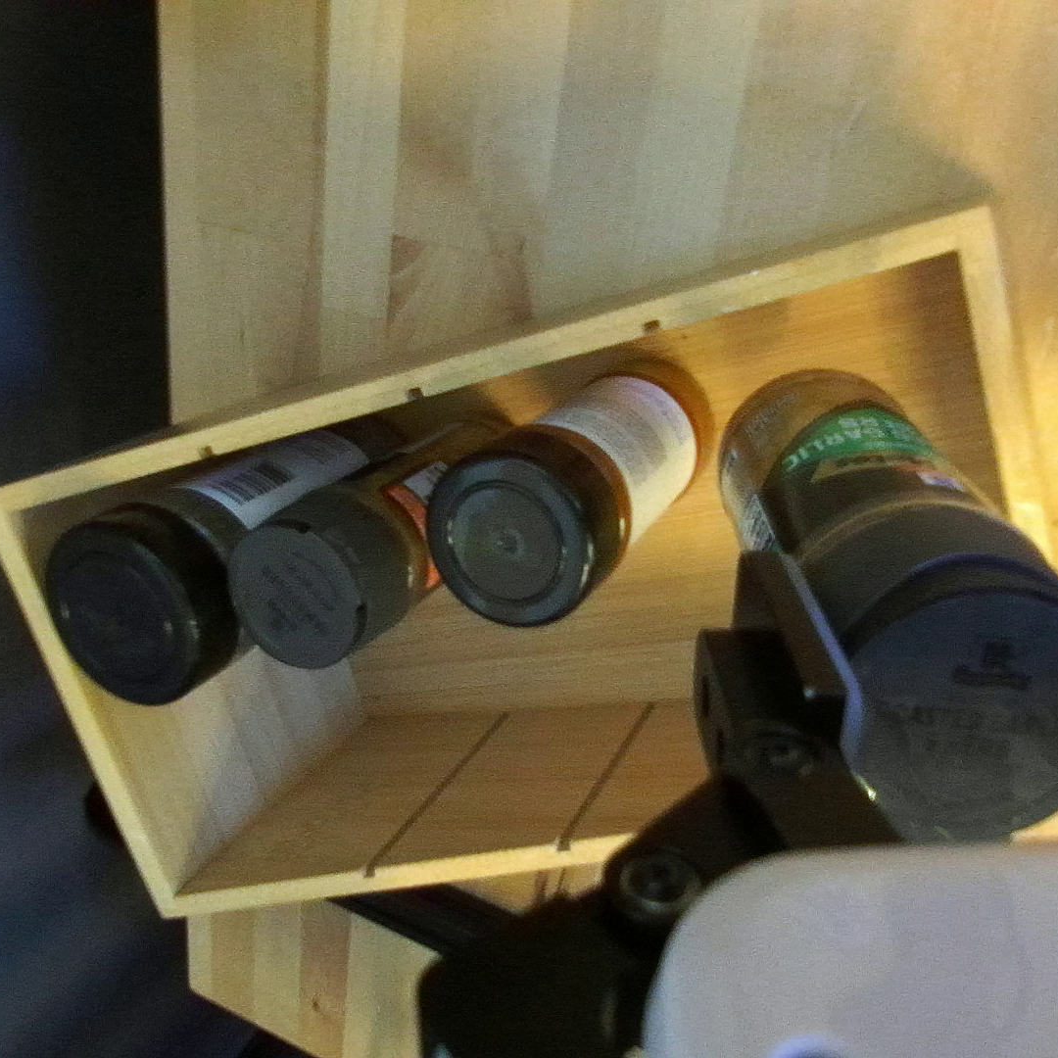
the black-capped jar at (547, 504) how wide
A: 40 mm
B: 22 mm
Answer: A
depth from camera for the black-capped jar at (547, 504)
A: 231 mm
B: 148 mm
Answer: A
